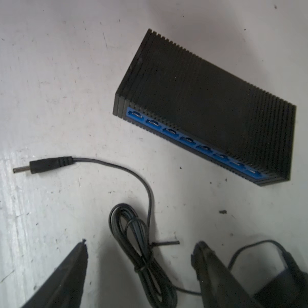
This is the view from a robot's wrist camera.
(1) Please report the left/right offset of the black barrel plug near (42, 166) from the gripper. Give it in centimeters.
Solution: left: 6.8 cm
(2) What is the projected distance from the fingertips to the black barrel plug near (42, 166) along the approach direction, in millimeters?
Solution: approx. 43 mm
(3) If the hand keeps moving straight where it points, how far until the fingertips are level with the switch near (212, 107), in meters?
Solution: approx. 0.070 m
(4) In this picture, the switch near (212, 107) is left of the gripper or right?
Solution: right
